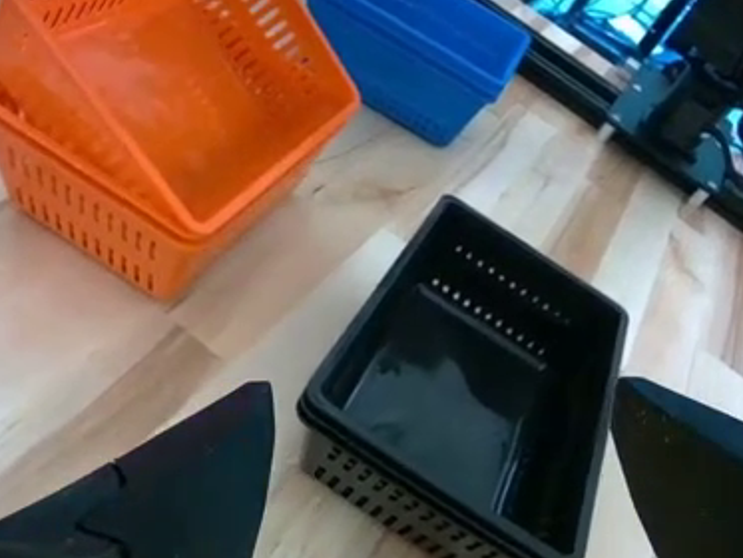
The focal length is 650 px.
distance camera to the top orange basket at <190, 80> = 34.8 centimeters
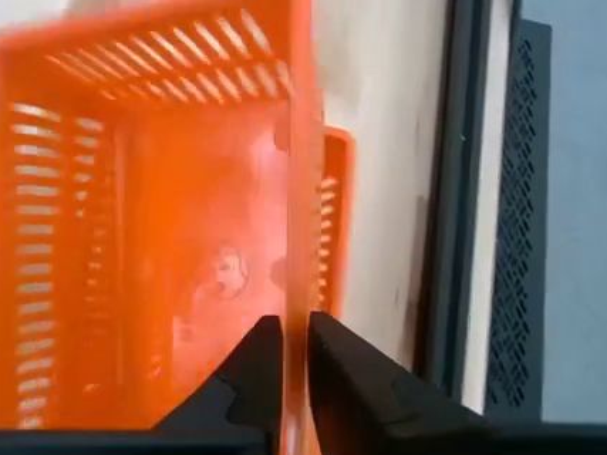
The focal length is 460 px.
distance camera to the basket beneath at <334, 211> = 22.6 centimeters
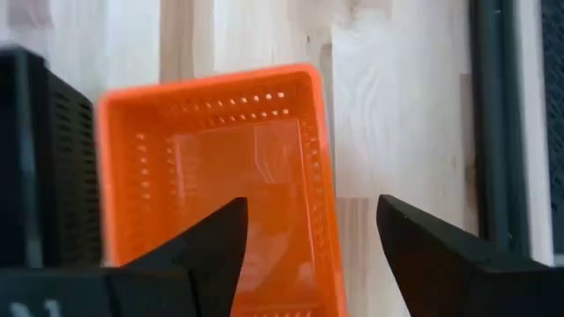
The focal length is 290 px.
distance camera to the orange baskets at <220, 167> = 20.5 centimeters
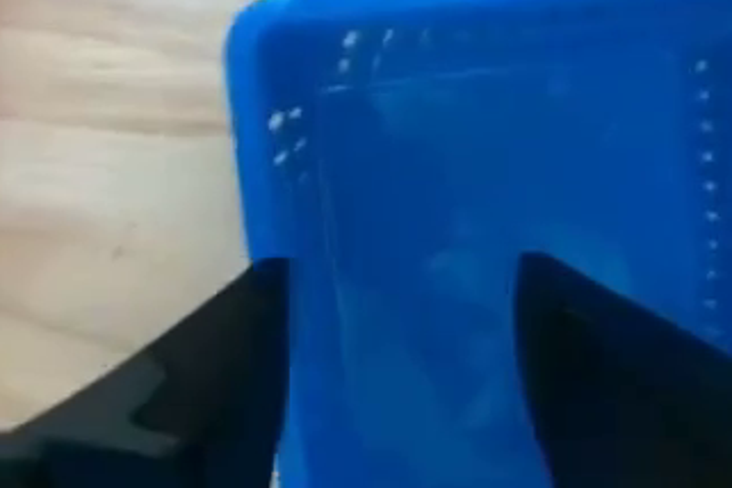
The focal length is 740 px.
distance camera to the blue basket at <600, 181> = 18.6 centimeters
